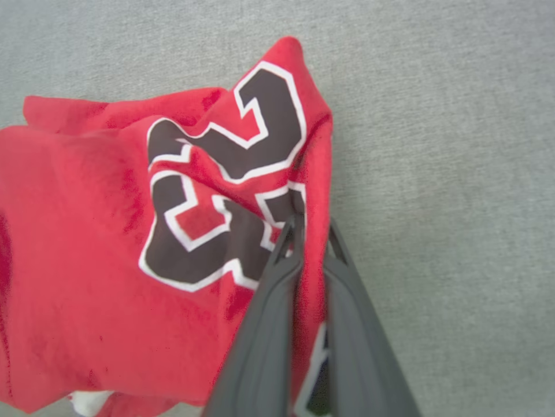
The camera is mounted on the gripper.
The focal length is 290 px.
In three-dimensional space, how far apart are pixel column 342, row 106 and pixel column 410, row 235 (inches)? Round it. Answer: Pixel column 410, row 235 lies at a distance from pixel column 342, row 106 of about 3 inches.
Could you estimate how far pixel column 439, row 108 is from the camera (inches)? Round it. Answer: Seen from the camera, pixel column 439, row 108 lies at a depth of 6 inches.
How far back from the lens is pixel column 467, row 77 (inches)? Round it. Answer: The range from the camera to pixel column 467, row 77 is 6 inches.
Farther one, pixel column 11, row 255 or pixel column 422, row 202? Answer: Looking at pixel column 11, row 255 and pixel column 422, row 202, the one further back is pixel column 11, row 255.
Pixel column 369, row 62: more than 10 inches from the lens or not? Write 1 for yes and 0 for no. Answer: 0
What's the camera's distance to pixel column 410, row 235 (inches)? Round it. Answer: The camera sees pixel column 410, row 235 at a depth of 6 inches.
